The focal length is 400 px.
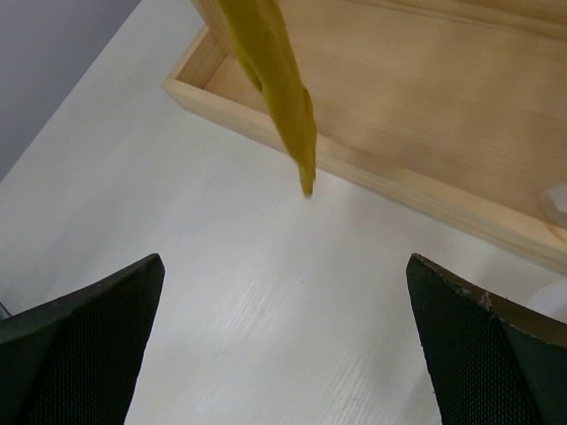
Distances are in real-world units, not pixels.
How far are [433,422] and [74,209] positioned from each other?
497 millimetres

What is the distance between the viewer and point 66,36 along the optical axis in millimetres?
677

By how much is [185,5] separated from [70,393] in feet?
2.17

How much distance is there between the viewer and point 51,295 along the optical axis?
1.646 ft

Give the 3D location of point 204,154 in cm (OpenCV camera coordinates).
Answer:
(-9.9, -7.3, 49.7)

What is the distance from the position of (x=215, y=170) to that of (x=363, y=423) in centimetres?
31.1

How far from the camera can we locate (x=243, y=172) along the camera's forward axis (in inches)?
18.32

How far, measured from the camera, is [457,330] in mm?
105

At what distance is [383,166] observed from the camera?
34.9 centimetres

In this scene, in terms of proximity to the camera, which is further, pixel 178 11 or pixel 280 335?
pixel 178 11

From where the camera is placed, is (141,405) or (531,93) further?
(141,405)

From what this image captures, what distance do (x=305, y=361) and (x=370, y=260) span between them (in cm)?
11.0

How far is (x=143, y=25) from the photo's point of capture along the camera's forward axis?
648mm

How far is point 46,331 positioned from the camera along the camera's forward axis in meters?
0.08

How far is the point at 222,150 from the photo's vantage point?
489 millimetres

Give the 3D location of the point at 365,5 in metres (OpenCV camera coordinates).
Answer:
(0.102, -0.260, 0.488)

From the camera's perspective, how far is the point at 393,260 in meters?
0.37

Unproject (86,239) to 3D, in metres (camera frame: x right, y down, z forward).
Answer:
(-0.254, 0.035, 0.516)

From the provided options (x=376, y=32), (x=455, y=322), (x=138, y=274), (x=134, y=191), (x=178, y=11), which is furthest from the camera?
(x=178, y=11)

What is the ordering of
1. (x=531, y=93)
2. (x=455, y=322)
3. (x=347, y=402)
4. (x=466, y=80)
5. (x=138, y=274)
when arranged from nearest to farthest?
(x=455, y=322)
(x=138, y=274)
(x=347, y=402)
(x=531, y=93)
(x=466, y=80)

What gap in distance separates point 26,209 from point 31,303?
0.15m

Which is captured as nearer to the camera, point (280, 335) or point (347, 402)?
point (347, 402)

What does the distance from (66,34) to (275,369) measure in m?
0.65
